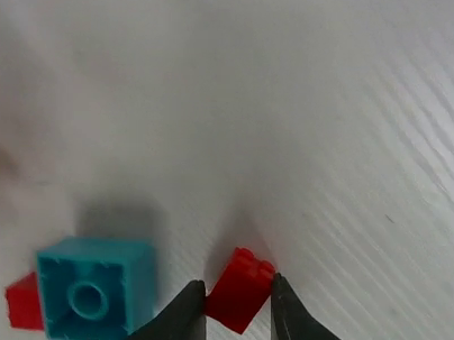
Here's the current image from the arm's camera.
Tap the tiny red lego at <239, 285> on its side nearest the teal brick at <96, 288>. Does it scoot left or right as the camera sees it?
right

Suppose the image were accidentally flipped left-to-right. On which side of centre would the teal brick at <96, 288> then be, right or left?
right

